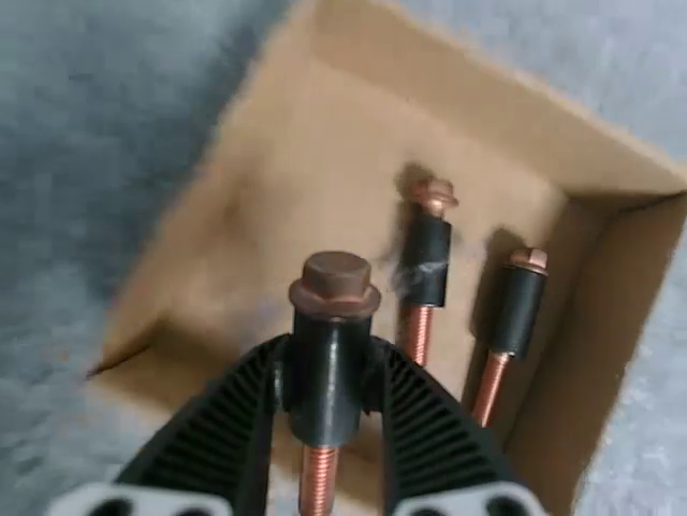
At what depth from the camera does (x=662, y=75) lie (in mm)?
249

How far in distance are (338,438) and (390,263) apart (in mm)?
106

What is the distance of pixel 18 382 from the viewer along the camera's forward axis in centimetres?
18.8

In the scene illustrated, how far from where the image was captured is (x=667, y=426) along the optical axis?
22.2 centimetres

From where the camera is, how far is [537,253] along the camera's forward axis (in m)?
0.204

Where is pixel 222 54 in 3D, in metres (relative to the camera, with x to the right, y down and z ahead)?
(-0.061, -0.092, 0.220)

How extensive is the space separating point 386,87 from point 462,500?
18.6 centimetres

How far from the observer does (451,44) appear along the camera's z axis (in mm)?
176

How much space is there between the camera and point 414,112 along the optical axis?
0.740 feet

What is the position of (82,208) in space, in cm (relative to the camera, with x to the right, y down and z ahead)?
(-11.4, -2.1, 20.1)

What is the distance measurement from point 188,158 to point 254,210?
3.7cm

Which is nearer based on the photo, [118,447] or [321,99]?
[118,447]

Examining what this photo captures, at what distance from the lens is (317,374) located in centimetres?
11.2

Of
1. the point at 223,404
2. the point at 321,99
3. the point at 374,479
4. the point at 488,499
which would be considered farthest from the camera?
the point at 321,99

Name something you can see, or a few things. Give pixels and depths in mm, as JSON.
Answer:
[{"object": "copper bolt", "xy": [335, 282], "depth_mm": 108}, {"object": "black sleeve", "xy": [326, 376], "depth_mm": 112}, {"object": "box", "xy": [484, 102], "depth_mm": 197}]

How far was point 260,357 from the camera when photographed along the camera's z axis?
114 millimetres

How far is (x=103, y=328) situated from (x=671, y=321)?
0.251 m
